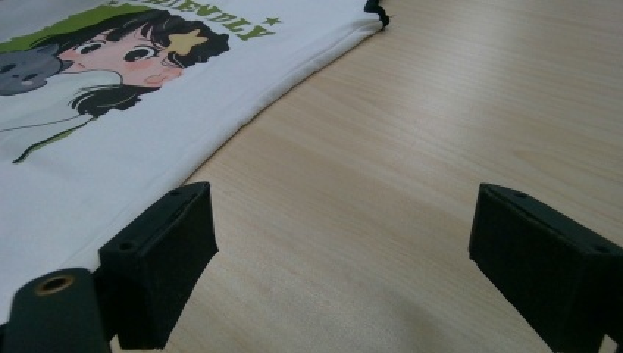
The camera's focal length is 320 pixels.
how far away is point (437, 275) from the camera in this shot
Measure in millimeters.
Its depth is about 131 mm.
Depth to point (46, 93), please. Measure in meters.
I'd say 0.210 m.
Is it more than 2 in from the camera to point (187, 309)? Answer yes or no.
Yes.
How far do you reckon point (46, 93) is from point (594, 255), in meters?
roughly 0.283 m
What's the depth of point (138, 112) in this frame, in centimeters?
Estimated at 19.7 cm.
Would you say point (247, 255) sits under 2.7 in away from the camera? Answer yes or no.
No.
